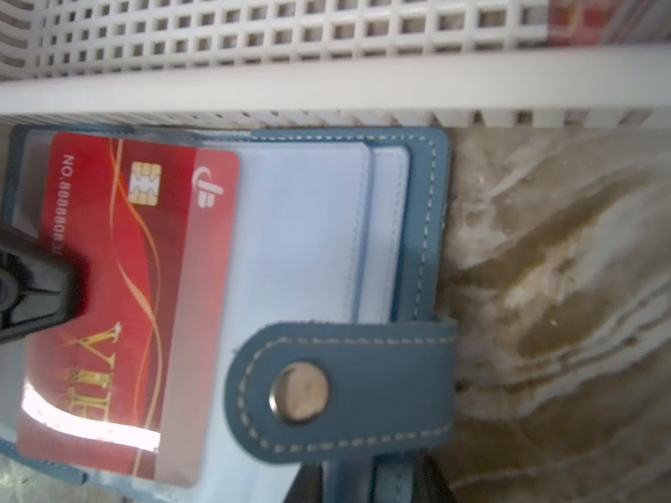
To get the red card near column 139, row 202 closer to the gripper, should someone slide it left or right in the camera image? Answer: Right.
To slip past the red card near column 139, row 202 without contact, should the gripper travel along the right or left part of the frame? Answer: Right.
